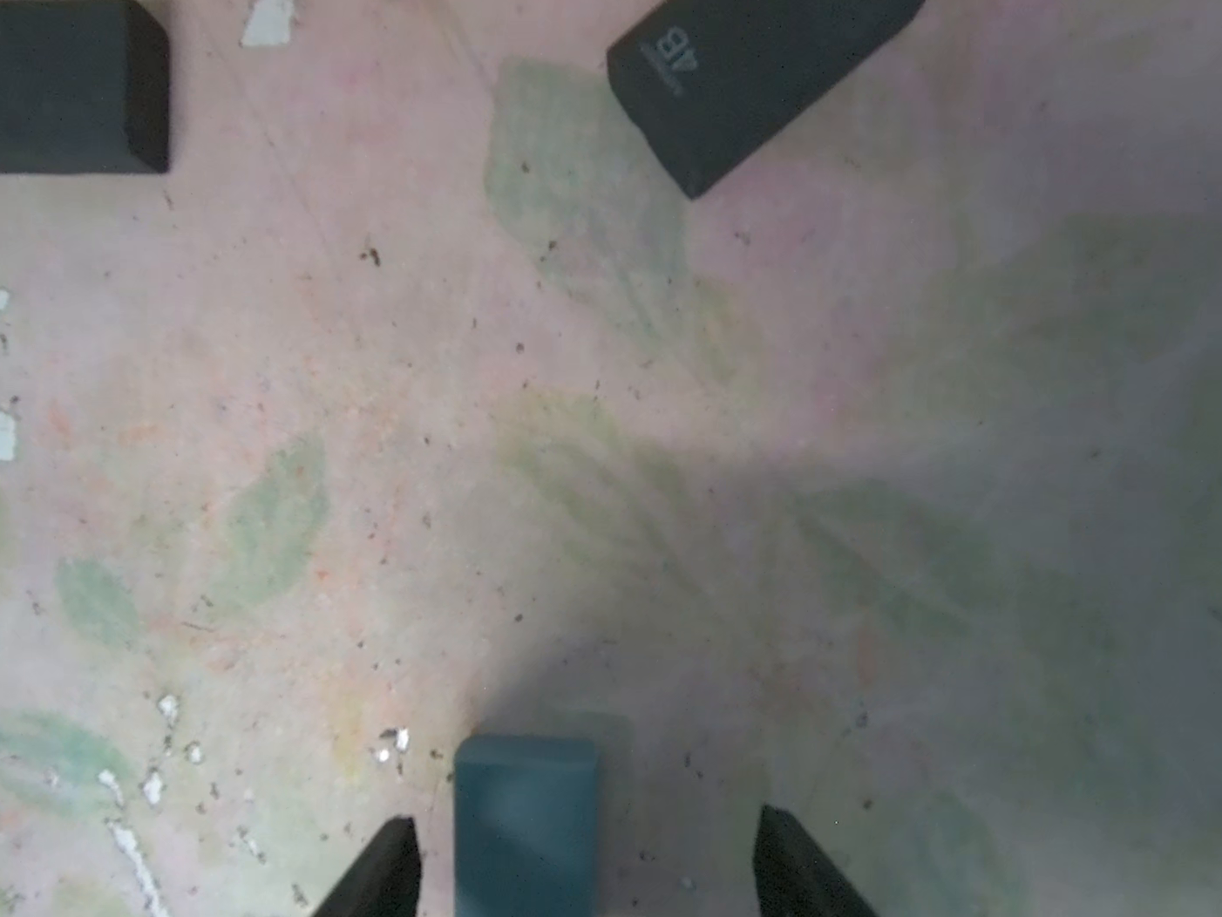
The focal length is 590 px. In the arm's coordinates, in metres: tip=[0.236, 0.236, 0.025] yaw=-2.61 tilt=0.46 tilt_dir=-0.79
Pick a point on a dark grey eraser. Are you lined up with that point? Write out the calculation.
Dark grey eraser: pixel (32, 84)
Where the gripper would land: (579, 823)
Gap right in the picture ≈ -0.096 m
Gap up in the picture ≈ 0.118 m
Picture right, in the arm's axes = (cos(yaw), sin(yaw)) = (cos(-2.61), sin(-2.61)) = (-0.862, -0.507)
Picture up, in the arm's axes = (-sin(yaw), cos(yaw)) = (0.507, -0.862)
Move = gap right · picture right + gap up · picture up = -0.096 · (-0.862, -0.507) + 0.118 · (0.507, -0.862) = (0.143, -0.053) m
Goal = tip + move = (0.236, 0.236) + (0.143, -0.053) = (0.379, 0.183) m
Distance to move = √(0.143² + (-0.053)²) = 0.153 m
Lined up (within 0.02 m)? 0.153 ≥ 0.02, so no
